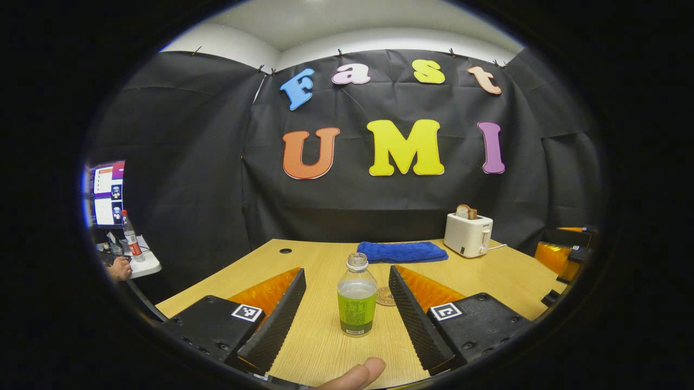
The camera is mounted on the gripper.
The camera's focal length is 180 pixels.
Q: So how far away from us is the folded blue towel at pixel (402,251) in this picture?
A: 0.551 m
Q: So how far away from us is the white toaster at pixel (468,234) in this picture?
A: 0.458 m
Q: So how far away from us is the round tan coaster at pixel (386,296) in this picture?
A: 0.319 m
Q: So how far away from us is the point at (244,175) in this picture?
A: 0.786 m
Q: So how far away from us is the point at (374,120) in this picture?
A: 0.696 m
Q: So how far away from us is the point at (447,114) in this picture?
A: 0.634 m
Q: Verify: the point at (366,322) has smaller depth from the camera than the point at (465,257). Answer yes or no.
A: yes
Q: Estimate the distance from the camera to the point at (360,220).
A: 0.714 m
